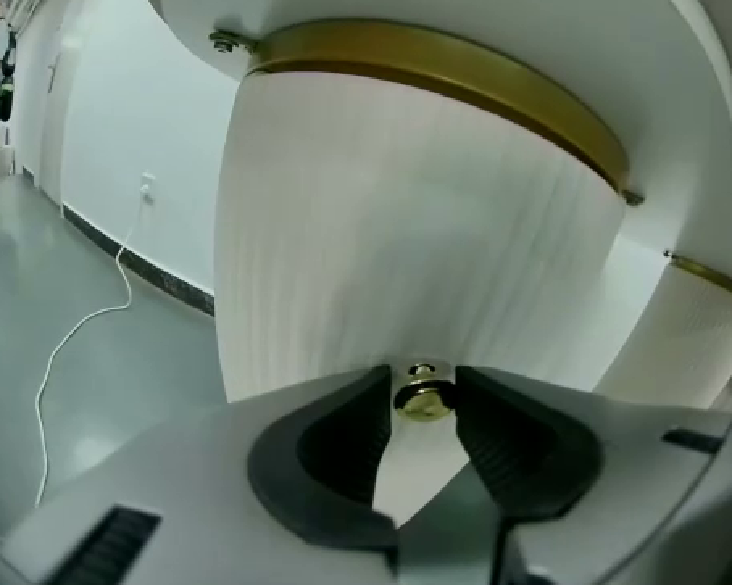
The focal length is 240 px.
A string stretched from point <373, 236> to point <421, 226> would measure 1.9 centimeters.
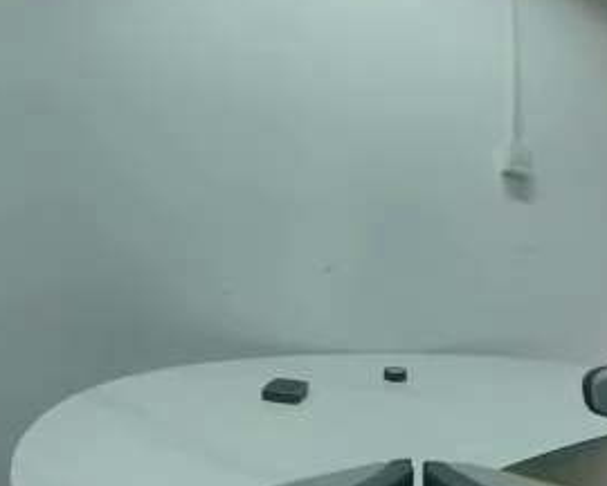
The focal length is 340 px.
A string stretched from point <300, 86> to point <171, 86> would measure 34.4 centimeters.
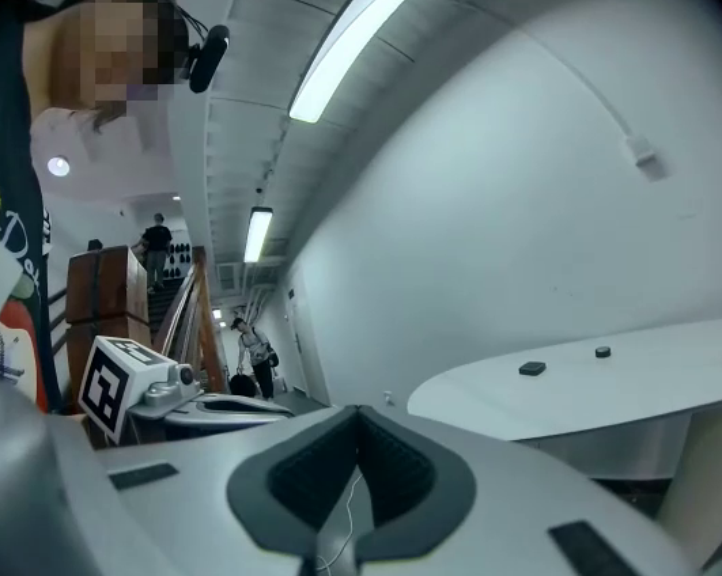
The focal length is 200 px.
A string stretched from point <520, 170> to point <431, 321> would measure 91.1 centimeters.
